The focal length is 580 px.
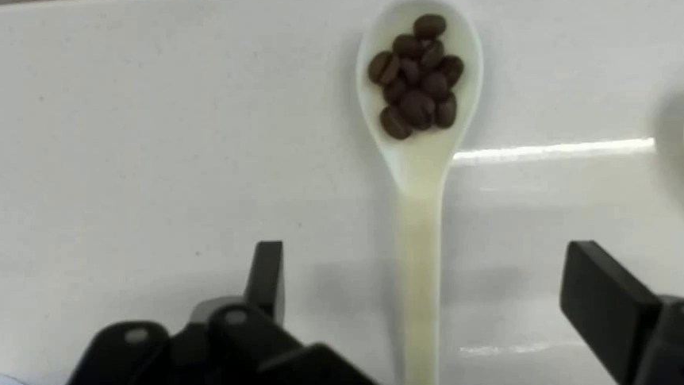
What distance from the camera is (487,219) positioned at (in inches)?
7.29

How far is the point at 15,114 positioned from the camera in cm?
17.7

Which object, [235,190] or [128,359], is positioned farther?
[235,190]

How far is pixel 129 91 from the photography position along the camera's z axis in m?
0.18

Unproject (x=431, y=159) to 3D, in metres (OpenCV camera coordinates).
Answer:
(0.027, -0.010, 0.178)

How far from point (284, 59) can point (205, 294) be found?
0.266ft

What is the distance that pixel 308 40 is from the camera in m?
0.17

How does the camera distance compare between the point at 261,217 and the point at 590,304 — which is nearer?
the point at 590,304

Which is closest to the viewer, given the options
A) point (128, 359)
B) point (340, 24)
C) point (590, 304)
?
point (128, 359)

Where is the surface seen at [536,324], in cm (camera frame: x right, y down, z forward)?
(6.3, 4.3, 19.3)

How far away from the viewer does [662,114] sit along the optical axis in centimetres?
17.8

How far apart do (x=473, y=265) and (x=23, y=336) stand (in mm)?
153

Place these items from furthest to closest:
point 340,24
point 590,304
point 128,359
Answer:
point 340,24 → point 590,304 → point 128,359

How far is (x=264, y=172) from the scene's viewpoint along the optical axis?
0.597 feet

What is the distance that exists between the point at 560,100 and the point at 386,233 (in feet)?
0.22

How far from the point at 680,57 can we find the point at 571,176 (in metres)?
0.04

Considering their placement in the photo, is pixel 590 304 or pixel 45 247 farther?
pixel 45 247

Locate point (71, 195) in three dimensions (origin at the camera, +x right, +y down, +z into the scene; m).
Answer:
(-0.087, 0.001, 0.183)

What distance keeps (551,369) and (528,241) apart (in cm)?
4.5

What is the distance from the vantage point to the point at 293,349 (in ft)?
0.33

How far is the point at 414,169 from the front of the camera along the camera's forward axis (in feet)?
0.59

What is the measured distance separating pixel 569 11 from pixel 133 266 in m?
0.15

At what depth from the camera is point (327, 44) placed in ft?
0.57
